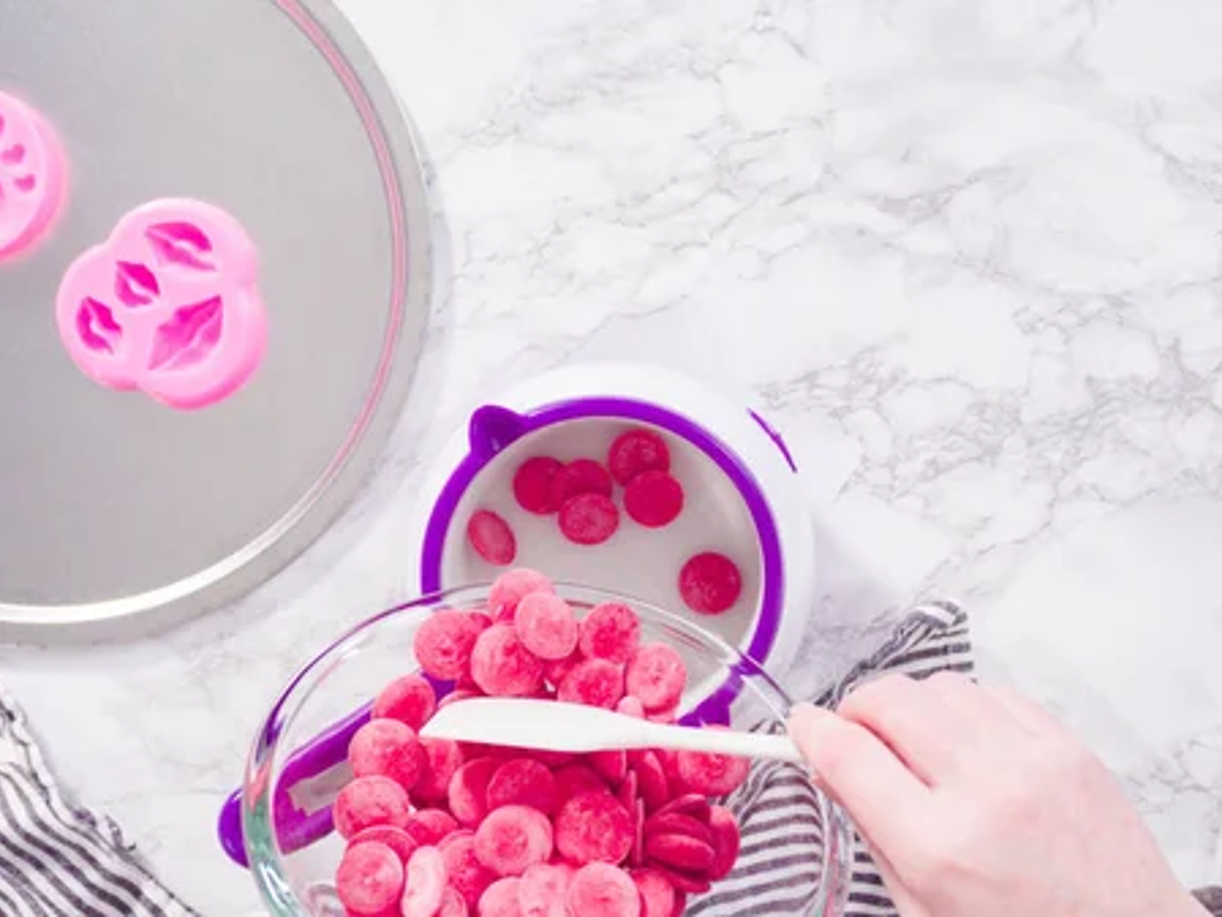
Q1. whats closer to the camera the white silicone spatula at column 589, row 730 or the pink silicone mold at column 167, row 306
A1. The white silicone spatula

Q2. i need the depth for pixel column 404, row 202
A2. 866 millimeters

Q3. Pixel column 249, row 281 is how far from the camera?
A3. 865 millimeters

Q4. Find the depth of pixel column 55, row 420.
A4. 879 millimeters

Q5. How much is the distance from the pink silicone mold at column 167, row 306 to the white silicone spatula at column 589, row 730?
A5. 286 millimeters

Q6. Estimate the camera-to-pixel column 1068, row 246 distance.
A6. 874 millimeters

